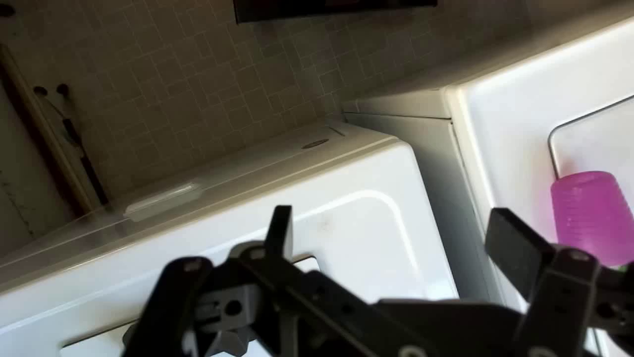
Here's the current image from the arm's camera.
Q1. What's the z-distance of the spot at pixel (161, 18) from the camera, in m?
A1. 1.178 m

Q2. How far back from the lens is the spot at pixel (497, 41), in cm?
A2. 128.3 cm

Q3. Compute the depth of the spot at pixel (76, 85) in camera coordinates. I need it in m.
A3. 1.196 m

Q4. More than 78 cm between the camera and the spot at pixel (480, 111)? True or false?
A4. false

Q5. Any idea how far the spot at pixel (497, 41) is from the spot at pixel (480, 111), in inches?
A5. 42.8 in

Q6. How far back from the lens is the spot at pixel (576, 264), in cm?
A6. 11.1 cm

